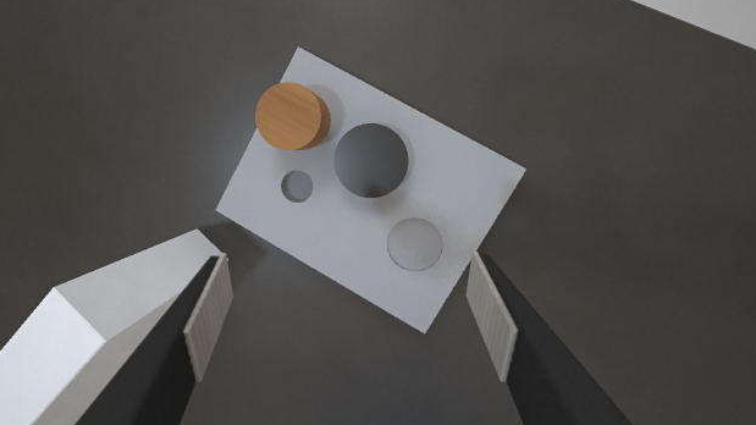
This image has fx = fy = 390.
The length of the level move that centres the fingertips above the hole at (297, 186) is 53 mm.
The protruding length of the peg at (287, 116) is 34 mm.
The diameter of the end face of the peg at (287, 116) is 39 mm.
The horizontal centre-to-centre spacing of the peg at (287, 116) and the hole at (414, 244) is 110 mm.
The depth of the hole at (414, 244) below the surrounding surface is 3 mm.
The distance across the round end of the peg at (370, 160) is 46 mm.
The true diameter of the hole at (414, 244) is 36 mm.
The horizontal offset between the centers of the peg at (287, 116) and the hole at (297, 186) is 44 mm.
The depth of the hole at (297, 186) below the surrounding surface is 9 mm.
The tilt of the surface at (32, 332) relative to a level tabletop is 0°.
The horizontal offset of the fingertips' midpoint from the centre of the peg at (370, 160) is 31 mm.
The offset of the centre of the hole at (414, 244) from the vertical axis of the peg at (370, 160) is 62 mm.
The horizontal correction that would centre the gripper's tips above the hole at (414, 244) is 36 mm.
